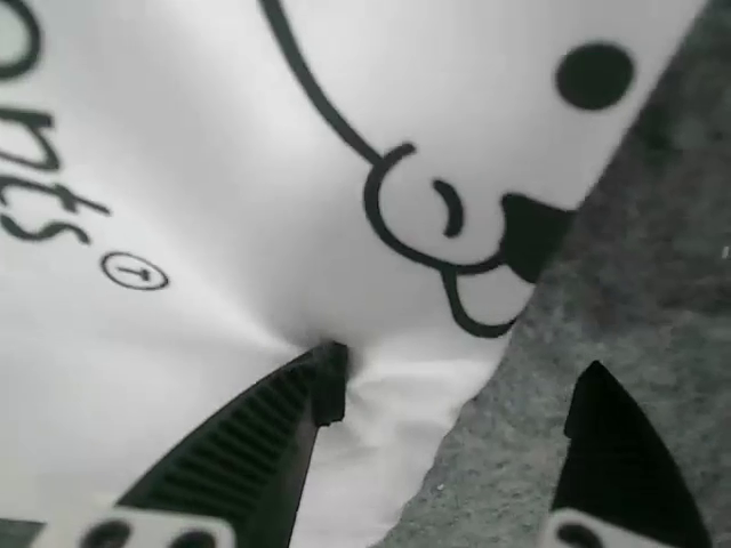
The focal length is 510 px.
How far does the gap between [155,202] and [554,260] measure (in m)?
0.085

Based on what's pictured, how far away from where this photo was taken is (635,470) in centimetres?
8.8

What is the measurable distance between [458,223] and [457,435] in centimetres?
7.2

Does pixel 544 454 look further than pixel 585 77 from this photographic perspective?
Yes

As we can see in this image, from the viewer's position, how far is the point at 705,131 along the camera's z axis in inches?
3.81

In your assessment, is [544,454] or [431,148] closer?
[431,148]

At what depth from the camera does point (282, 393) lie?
107mm

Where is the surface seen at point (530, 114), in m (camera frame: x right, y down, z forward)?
(0.027, -0.028, 0.089)

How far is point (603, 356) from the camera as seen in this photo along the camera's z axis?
130 mm

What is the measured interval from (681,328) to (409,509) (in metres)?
0.100

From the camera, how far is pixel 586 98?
88mm

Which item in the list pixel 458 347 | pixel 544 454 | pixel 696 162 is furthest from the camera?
pixel 544 454

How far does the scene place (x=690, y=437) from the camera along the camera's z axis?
0.501 ft

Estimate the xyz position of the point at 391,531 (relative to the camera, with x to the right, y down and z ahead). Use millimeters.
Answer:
(5, 87, 176)

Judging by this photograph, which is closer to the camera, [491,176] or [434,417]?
[491,176]

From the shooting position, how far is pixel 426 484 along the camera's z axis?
16.0 centimetres

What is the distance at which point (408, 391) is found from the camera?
12.9 cm

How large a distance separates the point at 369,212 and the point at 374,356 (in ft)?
0.130

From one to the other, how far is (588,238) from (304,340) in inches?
2.73

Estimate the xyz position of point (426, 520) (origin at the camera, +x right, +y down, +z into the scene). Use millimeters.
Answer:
(17, 82, 173)

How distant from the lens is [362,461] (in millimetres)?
147

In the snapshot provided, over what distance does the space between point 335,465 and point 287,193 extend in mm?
85

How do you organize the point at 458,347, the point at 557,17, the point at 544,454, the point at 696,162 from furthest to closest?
the point at 544,454, the point at 458,347, the point at 696,162, the point at 557,17
